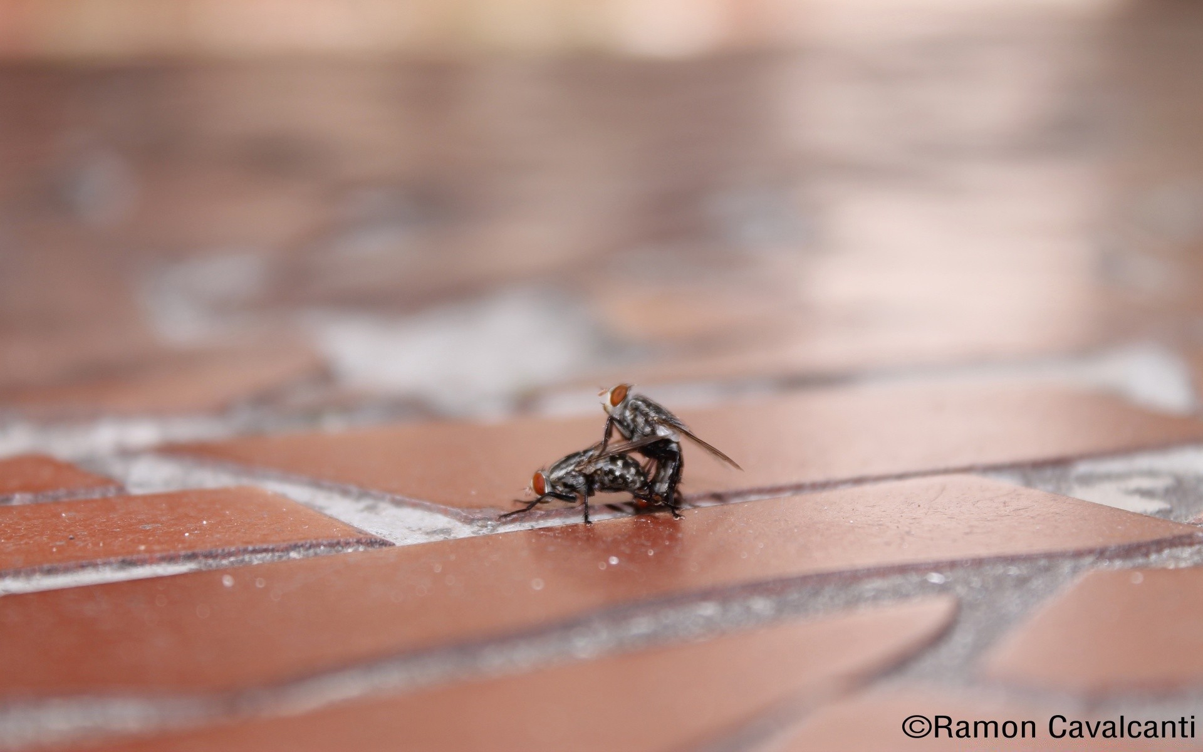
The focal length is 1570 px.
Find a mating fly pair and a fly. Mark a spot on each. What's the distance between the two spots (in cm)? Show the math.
Mating fly pair: pixel (619, 461), depth ≈ 8.7 cm
Fly: pixel (589, 479), depth ≈ 8.7 cm
Difference in the image plane ≈ 0.2 cm
Depth difference = 8.7 - 8.7 = 0.0 cm
Total distance = √(difference in the image plane² + depth difference²) = √(0.2² + 0.0²) = 0.2 cm
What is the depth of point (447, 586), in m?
0.077
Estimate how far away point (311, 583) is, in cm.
7.8
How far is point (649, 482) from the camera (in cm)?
8.7
